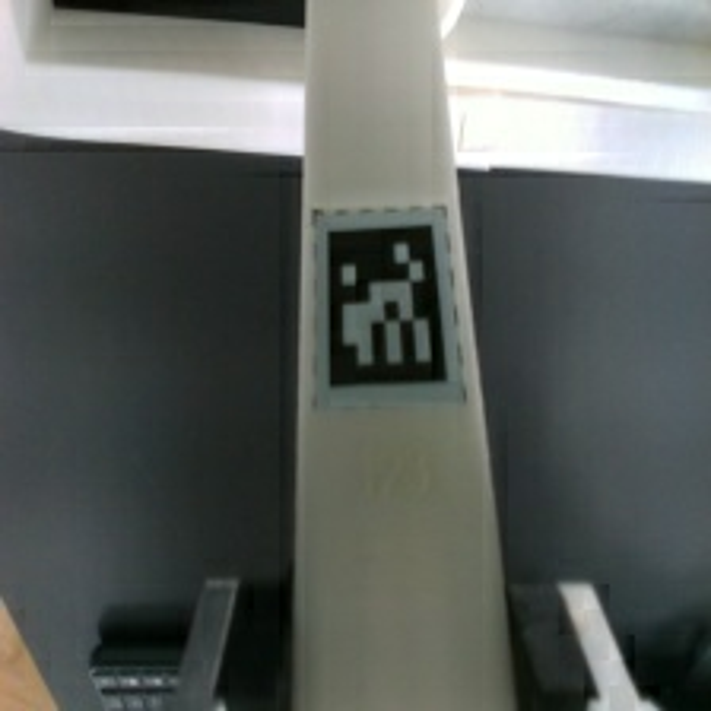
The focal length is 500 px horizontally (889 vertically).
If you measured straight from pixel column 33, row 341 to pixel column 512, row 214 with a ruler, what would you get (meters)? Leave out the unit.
0.295

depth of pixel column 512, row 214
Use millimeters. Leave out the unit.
283

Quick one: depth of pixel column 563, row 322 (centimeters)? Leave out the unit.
31.7

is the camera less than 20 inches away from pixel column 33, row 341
yes

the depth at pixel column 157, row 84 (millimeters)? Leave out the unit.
214

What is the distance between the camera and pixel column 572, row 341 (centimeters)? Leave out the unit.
32.4

